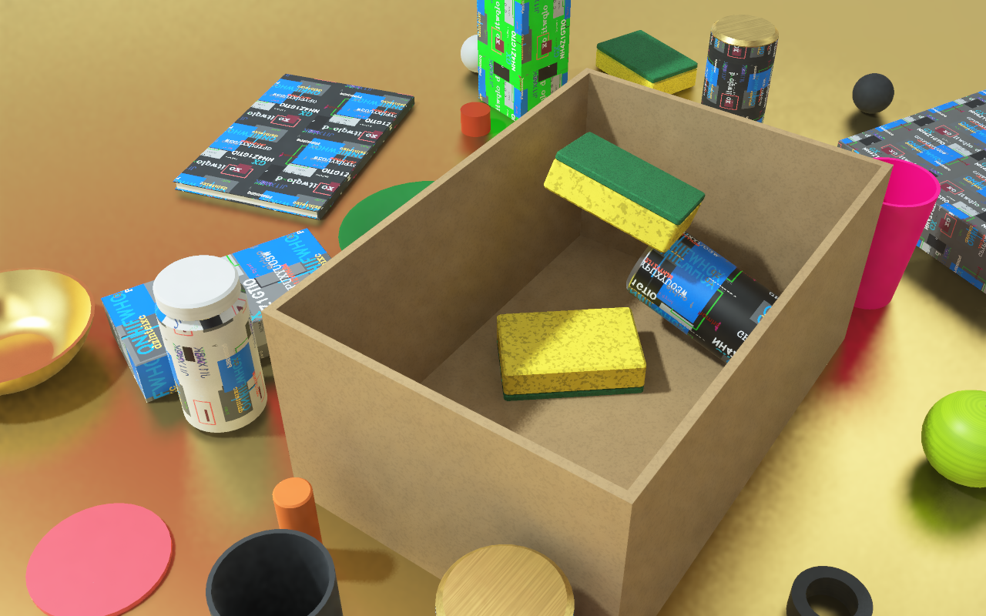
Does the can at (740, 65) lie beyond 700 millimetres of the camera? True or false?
True.
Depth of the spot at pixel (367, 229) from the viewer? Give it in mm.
About 978 millimetres.
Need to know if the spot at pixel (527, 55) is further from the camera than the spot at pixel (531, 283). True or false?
True.
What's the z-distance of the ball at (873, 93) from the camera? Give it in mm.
About 1122 millimetres.
